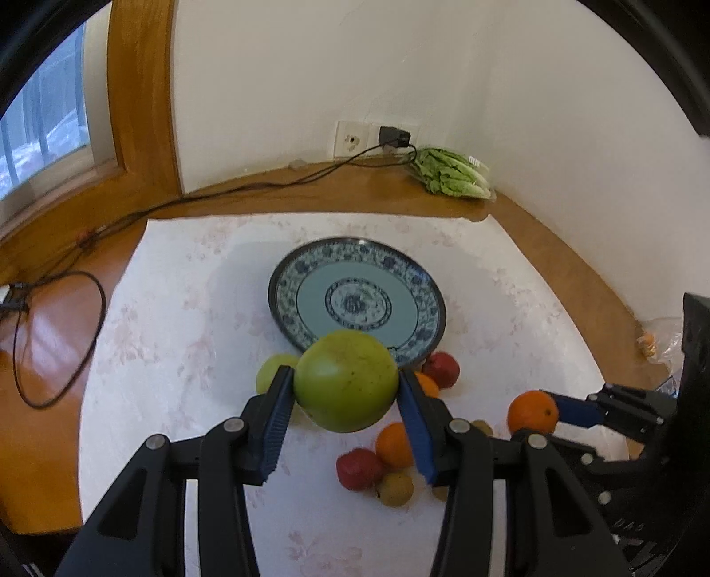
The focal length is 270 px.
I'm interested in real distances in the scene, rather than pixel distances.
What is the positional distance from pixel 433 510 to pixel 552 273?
1.538 feet

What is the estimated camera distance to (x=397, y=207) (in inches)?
17.43

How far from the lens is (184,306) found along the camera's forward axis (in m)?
0.238

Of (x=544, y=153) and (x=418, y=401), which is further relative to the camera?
(x=544, y=153)

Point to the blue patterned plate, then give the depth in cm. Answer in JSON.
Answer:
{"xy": [289, 284], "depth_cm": 26.7}

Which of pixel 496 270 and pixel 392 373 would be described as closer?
pixel 392 373

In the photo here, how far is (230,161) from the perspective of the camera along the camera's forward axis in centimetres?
41.6

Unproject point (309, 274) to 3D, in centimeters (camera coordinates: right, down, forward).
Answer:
(-3.6, -3.1, 28.6)

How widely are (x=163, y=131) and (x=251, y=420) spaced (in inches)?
17.35

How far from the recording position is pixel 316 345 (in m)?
0.112

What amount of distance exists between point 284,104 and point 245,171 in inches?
5.97

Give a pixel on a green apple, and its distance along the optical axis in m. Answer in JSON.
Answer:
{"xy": [346, 381], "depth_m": 0.099}

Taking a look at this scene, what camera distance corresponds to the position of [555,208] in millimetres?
520

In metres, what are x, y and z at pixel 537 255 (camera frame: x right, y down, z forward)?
(0.385, -0.095, 0.437)

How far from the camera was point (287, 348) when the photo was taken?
23.0 centimetres

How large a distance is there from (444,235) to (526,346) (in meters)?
0.212

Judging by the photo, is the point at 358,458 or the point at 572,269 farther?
the point at 572,269

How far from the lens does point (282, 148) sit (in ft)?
1.522

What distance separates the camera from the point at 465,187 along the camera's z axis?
505 millimetres
